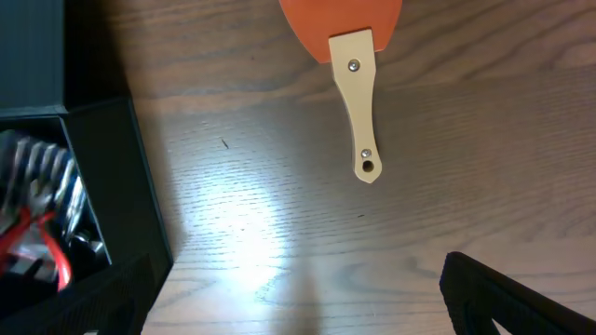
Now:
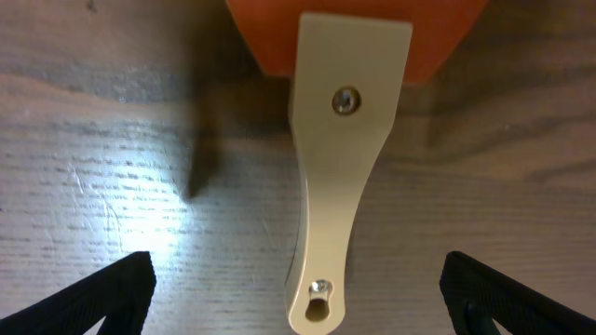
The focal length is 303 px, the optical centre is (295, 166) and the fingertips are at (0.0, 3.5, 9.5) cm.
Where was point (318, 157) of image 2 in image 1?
[349, 93]
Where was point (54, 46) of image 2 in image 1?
[242, 77]
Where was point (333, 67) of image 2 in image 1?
[345, 53]
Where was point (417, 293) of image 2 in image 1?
[424, 156]
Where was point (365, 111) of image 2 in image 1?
[362, 67]
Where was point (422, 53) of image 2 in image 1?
[379, 38]
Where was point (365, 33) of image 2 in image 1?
[353, 38]
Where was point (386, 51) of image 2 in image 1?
[364, 42]
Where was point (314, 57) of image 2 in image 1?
[337, 52]
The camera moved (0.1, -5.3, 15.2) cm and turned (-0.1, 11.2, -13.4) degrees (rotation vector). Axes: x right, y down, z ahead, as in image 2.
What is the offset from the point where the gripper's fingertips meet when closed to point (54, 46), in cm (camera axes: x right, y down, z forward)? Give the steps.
Same point in image 1: (242, 77)
Lens distortion: small
With the camera's turn undone = (242, 77) rotated by (0.1, -11.2, 13.4) degrees = (202, 55)
Disparity in x = 202 - 54 = 148 px
Pixels from centre = 202 - 295 = -93 px
Depth = (focal length * move right - pixels from centre * move ahead) / disparity = (303 * 0.1 - (-93) * 15.2) / 148 = (30.3 - (-1413.6)) / 148 = 1443.9 / 148 = 9.8 cm
Right of the camera = (x - centre x) * depth / focal length = (54 - 295) * 9.8 / 303 = -7.8 cm
Down from the camera = (y - centre y) * depth / focal length = (46 - 166) * 9.8 / 303 = -3.9 cm
Offset = (right, down, depth) - fingertips = (-7.8, -3.9, 9.8) - (0.0, 3.5, 9.5) = (-7.8, -7.4, 0.3) cm
Would closing now pinch that exact spot? no
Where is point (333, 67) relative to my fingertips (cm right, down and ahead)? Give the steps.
Same point in image 1: (345, 53)
Lens distortion: small
With the camera's turn undone = (345, 53) rotated by (0.1, -11.2, 13.4) degrees = (310, 62)
Disparity in x = 310 - 333 = -23 px
Pixels from centre = 310 - 295 = 15 px
Depth = (focal length * move right - pixels from centre * move ahead) / disparity = (303 * 0.1 - 15 * 15.2) / (-23) = (30.3 - 228) / (-23) = -197.7 / (-23) = 8.6 cm
Right of the camera = (x - centre x) * depth / focal length = (333 - 295) * 8.6 / 303 = 1.1 cm
Down from the camera = (y - centre y) * depth / focal length = (67 - 166) * 8.6 / 303 = -2.8 cm
Offset = (right, down, depth) - fingertips = (1.1, -2.8, 8.6) - (0.0, 3.5, 9.5) = (1.1, -6.3, -0.9) cm
Would closing now pinch that exact spot? no
